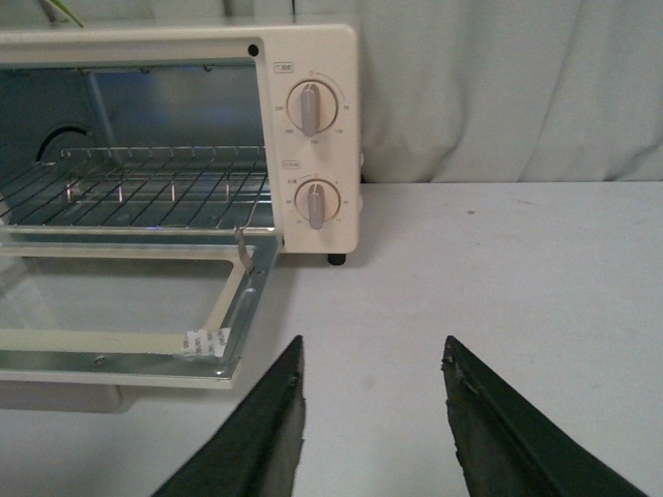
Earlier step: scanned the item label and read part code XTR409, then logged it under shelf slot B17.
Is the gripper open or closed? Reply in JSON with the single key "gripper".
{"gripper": "open"}
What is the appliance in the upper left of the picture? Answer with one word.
oven
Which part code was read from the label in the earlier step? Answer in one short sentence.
The part code read from the label was XTR409.
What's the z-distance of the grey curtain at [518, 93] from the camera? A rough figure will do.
471mm
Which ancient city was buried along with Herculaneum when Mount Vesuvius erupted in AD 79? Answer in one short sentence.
The city of Pompeii was buried in that eruption.
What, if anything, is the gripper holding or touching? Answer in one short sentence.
The gripper isn't holding or touching anything.
